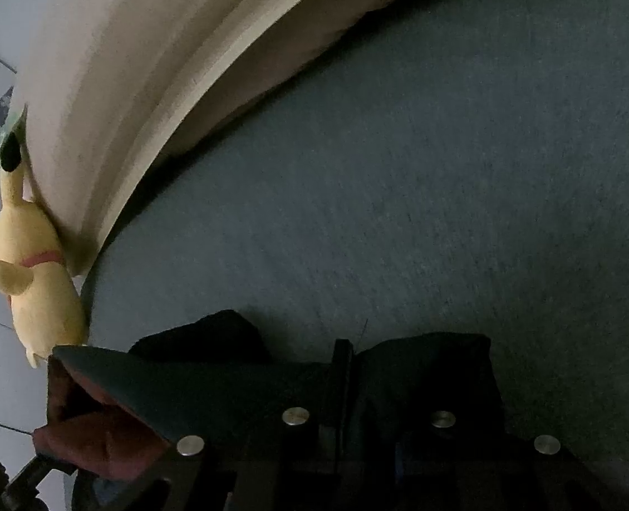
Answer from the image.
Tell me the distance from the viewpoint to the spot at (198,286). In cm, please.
28.8 cm
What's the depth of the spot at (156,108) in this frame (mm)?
340 mm
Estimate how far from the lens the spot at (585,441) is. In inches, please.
3.5 in
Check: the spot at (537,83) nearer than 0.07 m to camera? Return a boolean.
False
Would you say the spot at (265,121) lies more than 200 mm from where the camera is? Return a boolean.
True
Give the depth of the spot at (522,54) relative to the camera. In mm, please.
183 mm
